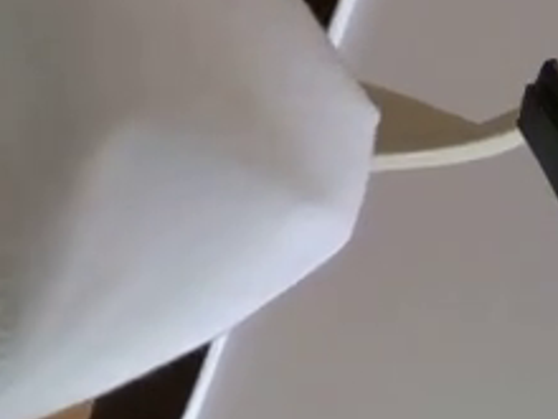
i need the depth for point (303, 392)
(Unit: centimeters)

I'd estimate 68.9 cm.

i need the depth for point (343, 344)
(Unit: centimeters)

I'd estimate 67.1 cm.

i need the depth for point (414, 384)
(Unit: centimeters)

I'd estimate 64.2 cm.

i need the depth for point (462, 229)
(Unit: centimeters)

I'd estimate 62.6 cm.

i need the depth for point (437, 366)
(Unit: centimeters)

I'd estimate 63.5 cm.

i need the depth for point (470, 288)
(Unit: centimeters)

I'd estimate 62.4 cm.

